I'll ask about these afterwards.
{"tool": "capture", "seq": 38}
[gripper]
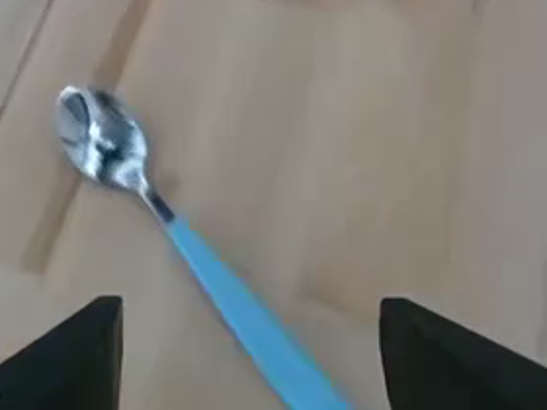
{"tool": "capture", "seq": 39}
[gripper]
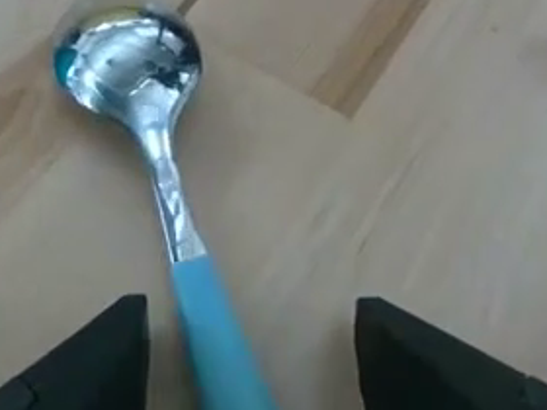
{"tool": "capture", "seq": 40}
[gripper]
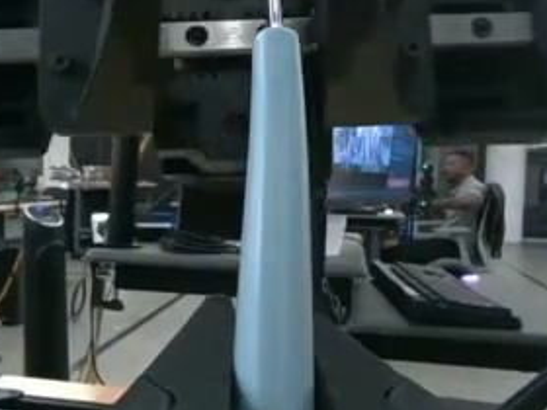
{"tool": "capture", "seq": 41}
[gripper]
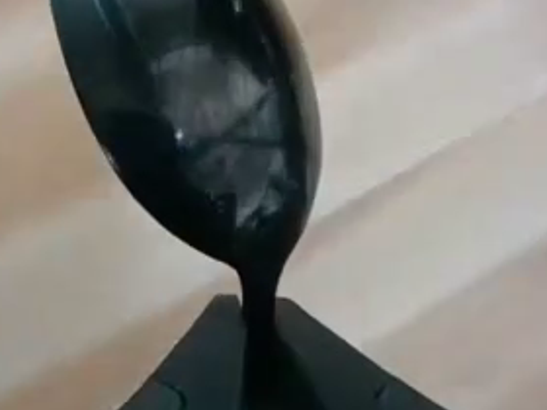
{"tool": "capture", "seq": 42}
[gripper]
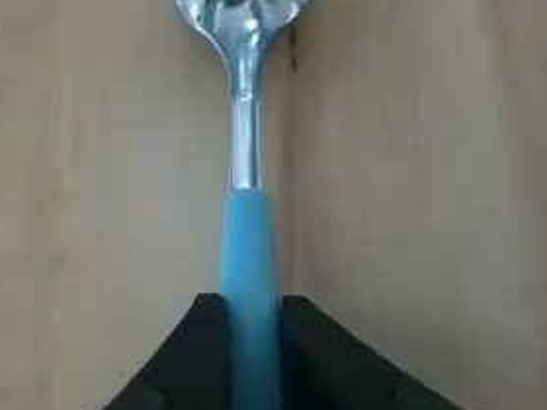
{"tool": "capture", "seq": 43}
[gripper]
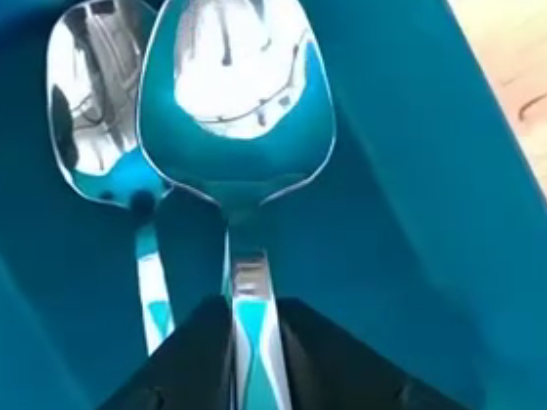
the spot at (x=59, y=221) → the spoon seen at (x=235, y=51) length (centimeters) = 8.1
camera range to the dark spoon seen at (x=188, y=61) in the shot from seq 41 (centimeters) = 8.9
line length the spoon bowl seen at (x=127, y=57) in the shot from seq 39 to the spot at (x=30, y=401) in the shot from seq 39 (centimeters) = 7.5
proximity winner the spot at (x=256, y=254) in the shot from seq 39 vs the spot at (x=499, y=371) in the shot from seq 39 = spot at (x=499, y=371) in the shot from seq 39
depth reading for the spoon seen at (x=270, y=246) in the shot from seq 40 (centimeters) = 9.4
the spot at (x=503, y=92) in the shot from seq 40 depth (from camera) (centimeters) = 19.6
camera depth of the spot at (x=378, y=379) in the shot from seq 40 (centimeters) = 8.1
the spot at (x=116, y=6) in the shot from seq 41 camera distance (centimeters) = 8.7
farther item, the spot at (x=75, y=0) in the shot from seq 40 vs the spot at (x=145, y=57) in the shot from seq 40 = spot at (x=75, y=0) in the shot from seq 40
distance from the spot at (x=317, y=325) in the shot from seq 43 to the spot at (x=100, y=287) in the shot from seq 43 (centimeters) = 10.0
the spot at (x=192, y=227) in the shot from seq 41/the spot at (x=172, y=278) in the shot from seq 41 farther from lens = spot at (x=172, y=278) in the shot from seq 41
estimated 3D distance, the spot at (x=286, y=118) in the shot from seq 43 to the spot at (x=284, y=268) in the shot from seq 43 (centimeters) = 7.2
